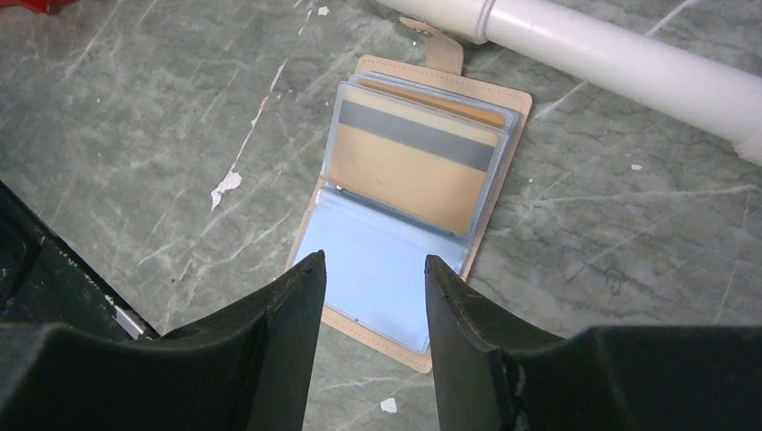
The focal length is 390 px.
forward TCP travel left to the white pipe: 6.3 centimeters
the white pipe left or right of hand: right
